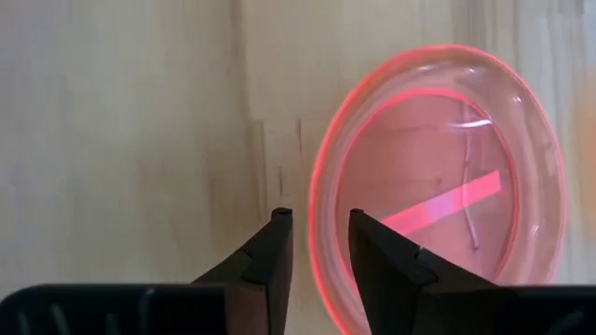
The horizontal offset in the image from the tool tip to the translucent pink plate at (438,177) is 64 millimeters right.
Moving straight along its axis, the tool tip reaches the level of the translucent pink plate at (438,177) after 52 millimeters.
